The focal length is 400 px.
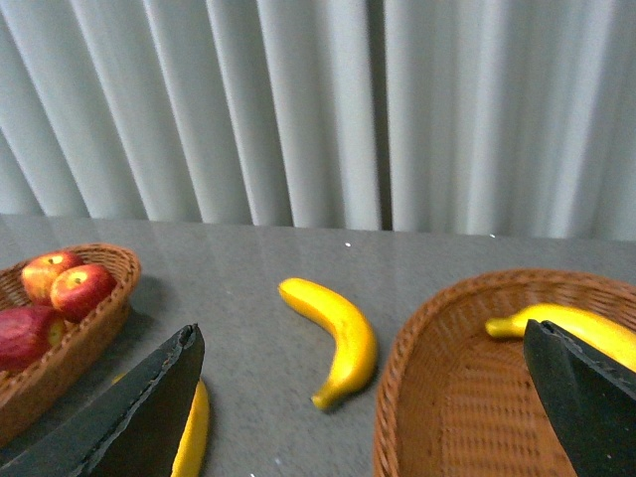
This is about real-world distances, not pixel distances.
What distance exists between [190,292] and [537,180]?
0.52 metres

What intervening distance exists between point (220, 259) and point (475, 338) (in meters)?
0.39

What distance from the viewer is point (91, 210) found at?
830 millimetres

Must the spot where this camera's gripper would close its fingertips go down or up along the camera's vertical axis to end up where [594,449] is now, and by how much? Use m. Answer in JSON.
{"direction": "down", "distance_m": 0.018}

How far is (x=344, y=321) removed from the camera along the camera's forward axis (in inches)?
15.47

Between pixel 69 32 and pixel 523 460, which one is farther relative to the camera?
pixel 69 32

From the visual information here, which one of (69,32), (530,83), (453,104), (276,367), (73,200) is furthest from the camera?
(73,200)

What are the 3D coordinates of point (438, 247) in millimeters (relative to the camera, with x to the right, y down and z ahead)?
(171, 6, 564)

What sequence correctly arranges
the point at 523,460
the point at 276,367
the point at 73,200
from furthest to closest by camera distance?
the point at 73,200, the point at 276,367, the point at 523,460

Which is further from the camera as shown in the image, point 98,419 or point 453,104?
point 453,104

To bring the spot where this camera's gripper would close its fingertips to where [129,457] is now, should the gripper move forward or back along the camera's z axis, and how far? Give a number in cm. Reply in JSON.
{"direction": "back", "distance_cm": 3.0}

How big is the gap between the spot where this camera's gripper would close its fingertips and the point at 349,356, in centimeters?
27.3

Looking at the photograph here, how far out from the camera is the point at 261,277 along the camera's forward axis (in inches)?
21.96

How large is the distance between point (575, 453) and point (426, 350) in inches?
10.43

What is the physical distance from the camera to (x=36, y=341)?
0.40 meters

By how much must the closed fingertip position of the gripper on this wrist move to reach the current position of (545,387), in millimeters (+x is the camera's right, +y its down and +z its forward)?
(45, 11, -9)

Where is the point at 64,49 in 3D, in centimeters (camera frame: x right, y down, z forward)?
(-43.2, -33.0, 66.4)

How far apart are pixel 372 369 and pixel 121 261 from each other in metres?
0.36

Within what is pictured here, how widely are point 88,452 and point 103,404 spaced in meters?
0.01

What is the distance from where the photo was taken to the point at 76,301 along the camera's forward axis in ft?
1.48

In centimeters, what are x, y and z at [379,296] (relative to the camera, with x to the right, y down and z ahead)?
(7.3, 6.5, 48.3)

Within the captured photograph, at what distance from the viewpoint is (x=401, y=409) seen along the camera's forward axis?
28.2cm

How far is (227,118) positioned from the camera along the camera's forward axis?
0.66m

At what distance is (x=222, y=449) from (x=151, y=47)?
1.941 feet

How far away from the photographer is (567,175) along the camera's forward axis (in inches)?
21.03

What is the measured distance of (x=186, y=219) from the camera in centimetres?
78.3

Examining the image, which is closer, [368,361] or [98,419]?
[98,419]
